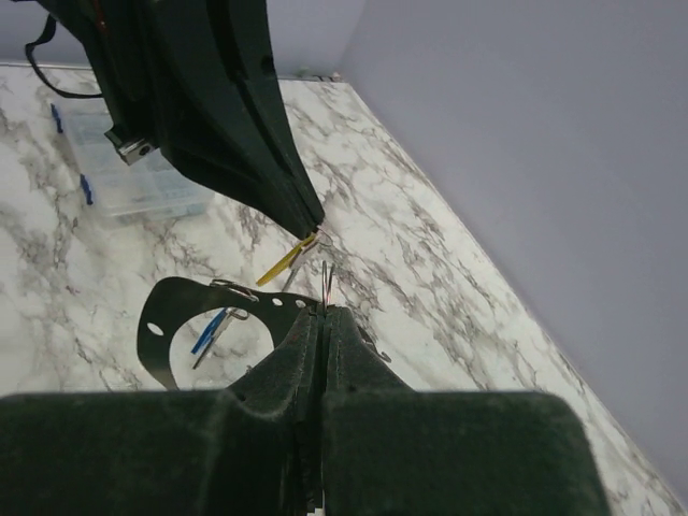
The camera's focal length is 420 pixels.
In camera coordinates, pixel [667, 378] has a depth of 24 inches.
Out of pixel [237, 115] and pixel [235, 331], the one further from the camera is pixel [235, 331].
From where the picture was taken, pixel [423, 323] is about 24 inches away.
The camera is separated from pixel [298, 375] by 3 inches.
